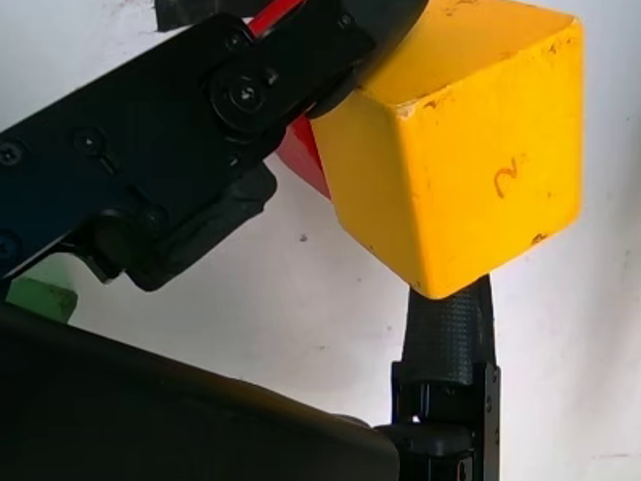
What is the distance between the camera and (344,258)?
0.250m

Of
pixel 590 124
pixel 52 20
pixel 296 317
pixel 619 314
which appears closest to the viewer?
pixel 52 20

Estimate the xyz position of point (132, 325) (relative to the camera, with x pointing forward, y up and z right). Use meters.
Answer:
(0.218, -0.029, -0.064)

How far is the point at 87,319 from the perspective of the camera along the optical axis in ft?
0.683

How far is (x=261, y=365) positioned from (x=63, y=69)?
0.135m

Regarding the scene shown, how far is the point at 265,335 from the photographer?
0.249m

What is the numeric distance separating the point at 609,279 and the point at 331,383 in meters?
0.185

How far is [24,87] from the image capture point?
17.0 centimetres

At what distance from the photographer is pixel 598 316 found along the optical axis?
373mm

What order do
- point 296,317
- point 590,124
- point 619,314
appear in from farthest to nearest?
1. point 619,314
2. point 590,124
3. point 296,317

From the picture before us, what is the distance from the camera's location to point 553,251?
1.048ft

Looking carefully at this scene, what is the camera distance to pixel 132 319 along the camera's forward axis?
217 mm

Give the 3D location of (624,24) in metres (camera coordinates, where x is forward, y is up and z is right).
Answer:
(0.270, 0.092, 0.130)

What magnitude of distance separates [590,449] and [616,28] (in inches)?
12.75

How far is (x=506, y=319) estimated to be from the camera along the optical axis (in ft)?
1.074

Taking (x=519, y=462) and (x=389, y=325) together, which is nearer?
(x=389, y=325)

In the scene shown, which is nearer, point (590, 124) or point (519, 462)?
point (590, 124)

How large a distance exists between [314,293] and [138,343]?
0.227 ft

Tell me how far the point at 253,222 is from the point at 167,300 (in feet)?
0.130

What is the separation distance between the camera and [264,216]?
0.224 m

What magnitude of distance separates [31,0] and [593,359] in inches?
14.47

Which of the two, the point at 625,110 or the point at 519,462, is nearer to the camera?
the point at 625,110

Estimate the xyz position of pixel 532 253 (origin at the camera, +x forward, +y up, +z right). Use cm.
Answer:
(31.2, -0.6, 10.6)
